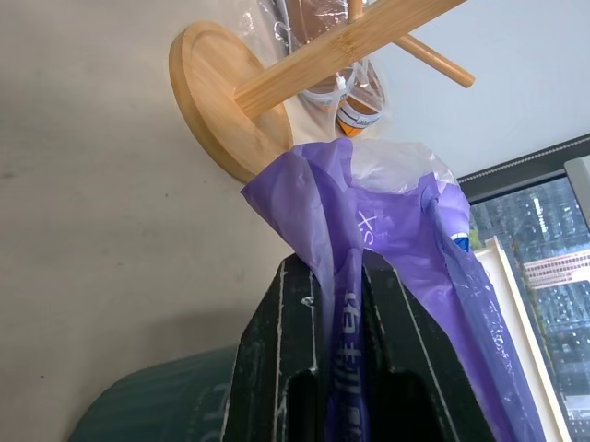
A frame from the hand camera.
> Is pixel (240, 131) less than 0.38m away from where the picture was taken?
yes
> Estimate how far from the lens pixel (143, 162) is. No need to be exact.
0.19m
> Compared with pixel (125, 110), is pixel (192, 108) closer to the camera?
no
> Is pixel (126, 39) less than 0.1m from the camera?
no
> Compute the depth of pixel (256, 90) in camera coordinates. No need to be exact.
0.26m
> What's the camera's distance to pixel (197, 18)? No need to be exact.
0.29m
